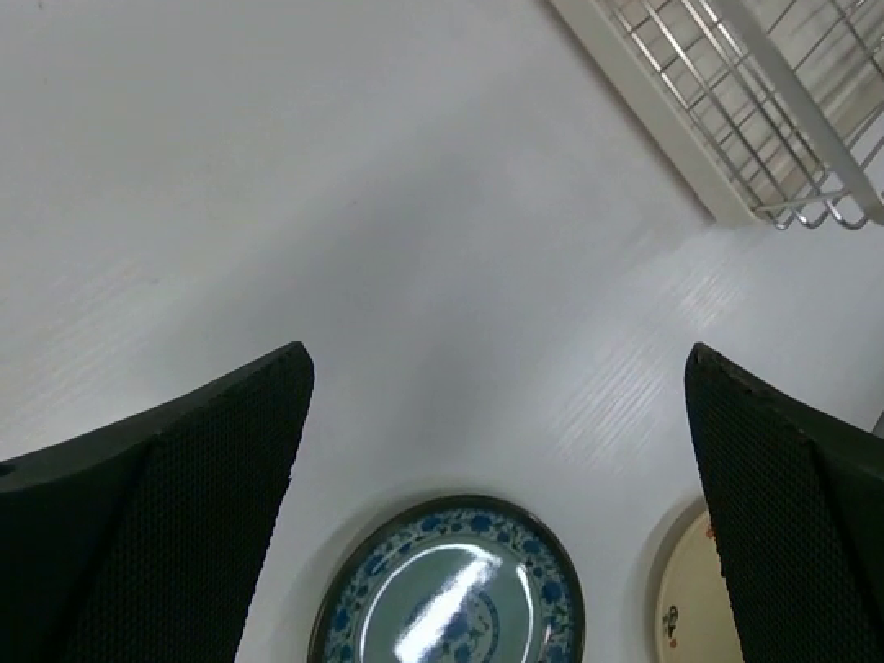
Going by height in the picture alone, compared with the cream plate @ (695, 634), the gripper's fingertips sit higher.
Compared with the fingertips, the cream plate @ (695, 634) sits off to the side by 12 centimeters to the right.
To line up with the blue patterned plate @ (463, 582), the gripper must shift left.
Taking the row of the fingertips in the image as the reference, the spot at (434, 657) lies below it.
